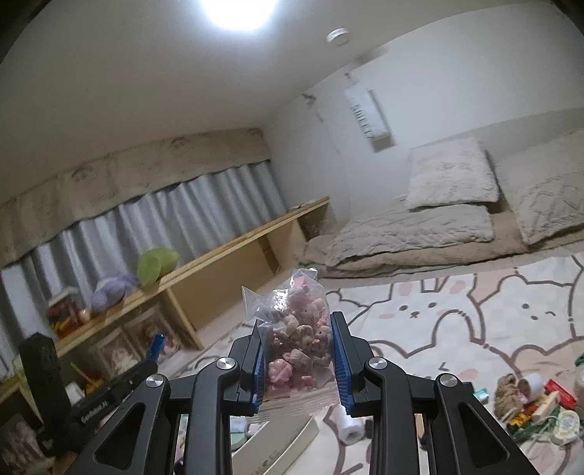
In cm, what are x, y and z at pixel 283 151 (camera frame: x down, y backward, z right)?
(-55.7, -147.7, -5.9)

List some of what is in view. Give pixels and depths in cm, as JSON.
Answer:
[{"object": "white roll", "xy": [349, 426], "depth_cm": 27.1}, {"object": "bunny-print rug", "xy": [492, 312], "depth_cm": 36.3}]

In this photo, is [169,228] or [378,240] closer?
[378,240]

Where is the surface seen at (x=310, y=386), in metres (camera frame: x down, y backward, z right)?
(0.064, -0.088, 0.007)

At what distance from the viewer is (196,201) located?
3.790ft

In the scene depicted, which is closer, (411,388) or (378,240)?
(411,388)

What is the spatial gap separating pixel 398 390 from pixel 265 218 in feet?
4.53

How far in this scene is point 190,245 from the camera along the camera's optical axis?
1.10 metres

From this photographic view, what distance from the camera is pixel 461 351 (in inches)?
12.99

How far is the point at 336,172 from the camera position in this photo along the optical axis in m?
1.31

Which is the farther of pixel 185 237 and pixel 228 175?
pixel 228 175

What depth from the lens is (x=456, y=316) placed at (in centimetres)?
42.8

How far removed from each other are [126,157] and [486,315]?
1.42 meters

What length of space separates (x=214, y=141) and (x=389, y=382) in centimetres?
142.7

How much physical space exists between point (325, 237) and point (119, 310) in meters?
0.89

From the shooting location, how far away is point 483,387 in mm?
226

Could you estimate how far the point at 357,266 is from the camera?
87.1 centimetres

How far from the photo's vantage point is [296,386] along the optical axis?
0.09 m
